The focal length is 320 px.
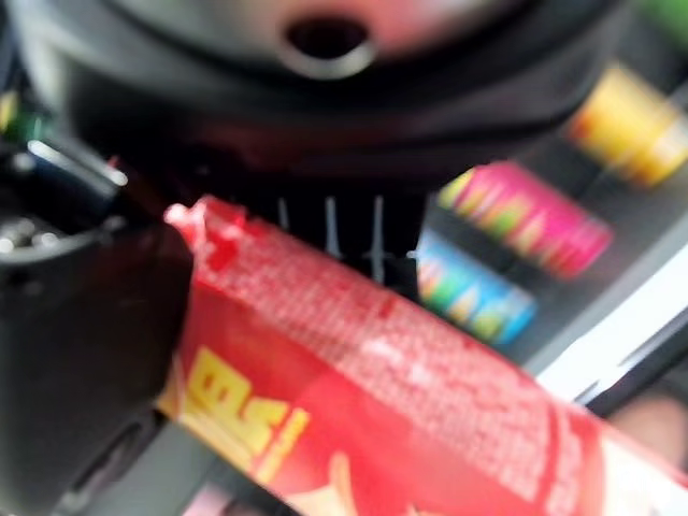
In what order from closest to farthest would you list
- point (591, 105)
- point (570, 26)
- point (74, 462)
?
point (570, 26) < point (74, 462) < point (591, 105)

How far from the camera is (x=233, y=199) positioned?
81 mm

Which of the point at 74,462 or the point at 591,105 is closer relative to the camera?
the point at 74,462

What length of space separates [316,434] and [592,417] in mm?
63

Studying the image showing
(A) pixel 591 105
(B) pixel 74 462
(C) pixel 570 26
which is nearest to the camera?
(C) pixel 570 26

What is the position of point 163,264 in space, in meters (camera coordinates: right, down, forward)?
(-0.036, -0.001, 0.065)

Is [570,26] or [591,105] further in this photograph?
[591,105]

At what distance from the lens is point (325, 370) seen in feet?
0.230

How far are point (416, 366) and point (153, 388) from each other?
5.9cm

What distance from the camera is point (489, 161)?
0.218ft

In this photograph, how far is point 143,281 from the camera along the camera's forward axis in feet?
0.205

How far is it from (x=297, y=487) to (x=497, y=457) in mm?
43

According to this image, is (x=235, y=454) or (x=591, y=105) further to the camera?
(x=591, y=105)

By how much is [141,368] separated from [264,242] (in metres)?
0.038

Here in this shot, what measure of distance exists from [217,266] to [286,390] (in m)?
0.033

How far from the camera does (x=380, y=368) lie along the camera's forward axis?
71 mm

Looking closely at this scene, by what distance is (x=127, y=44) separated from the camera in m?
0.044

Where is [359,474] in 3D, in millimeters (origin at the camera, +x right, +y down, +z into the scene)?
(3, 43, 68)

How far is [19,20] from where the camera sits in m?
0.042

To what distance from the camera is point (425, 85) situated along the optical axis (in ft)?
0.160

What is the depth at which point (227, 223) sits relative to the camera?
0.269 ft

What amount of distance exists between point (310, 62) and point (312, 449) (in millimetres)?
73

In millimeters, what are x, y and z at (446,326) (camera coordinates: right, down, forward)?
(26, 15, 81)
